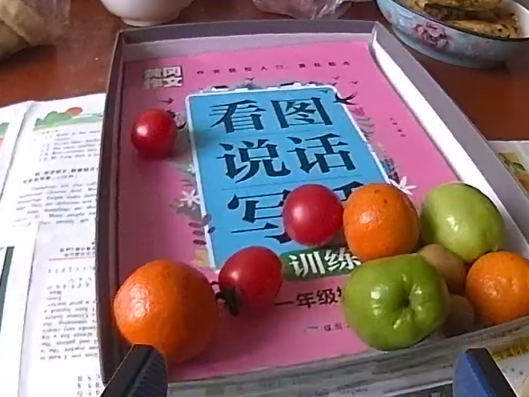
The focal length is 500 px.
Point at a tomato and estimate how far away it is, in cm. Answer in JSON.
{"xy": [250, 278], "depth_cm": 21.3}
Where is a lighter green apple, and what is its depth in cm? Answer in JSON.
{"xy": [462, 220], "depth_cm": 23.9}
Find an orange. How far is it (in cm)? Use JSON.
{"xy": [166, 310], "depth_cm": 17.8}
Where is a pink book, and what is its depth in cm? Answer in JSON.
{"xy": [262, 84], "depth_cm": 36.8}
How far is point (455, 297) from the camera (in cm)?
21.9
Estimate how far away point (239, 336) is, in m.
0.217
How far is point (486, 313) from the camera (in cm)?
21.9
